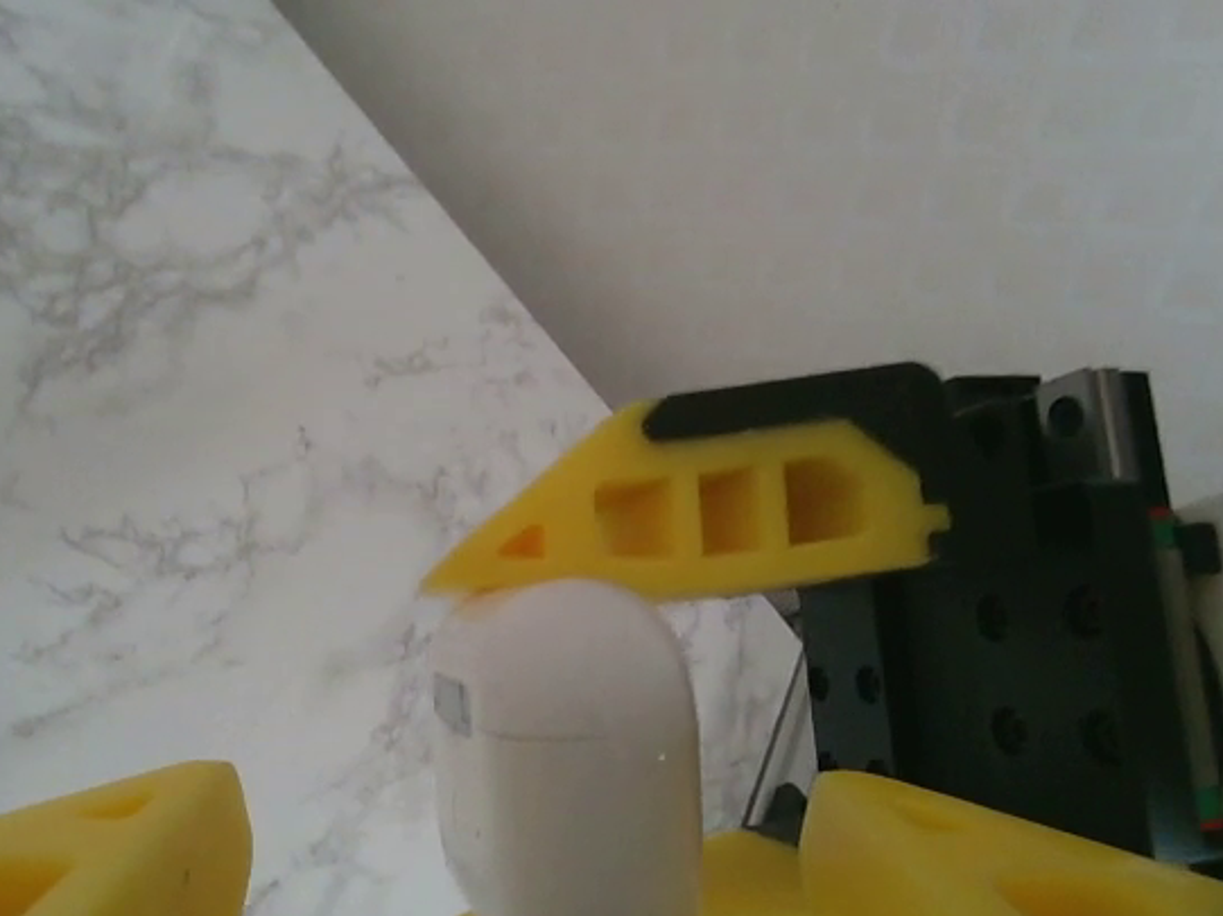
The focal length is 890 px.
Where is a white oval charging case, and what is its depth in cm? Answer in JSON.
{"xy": [554, 815], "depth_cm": 7.7}
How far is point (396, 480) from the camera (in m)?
0.510
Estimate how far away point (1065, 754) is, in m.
0.113
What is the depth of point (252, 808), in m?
0.366
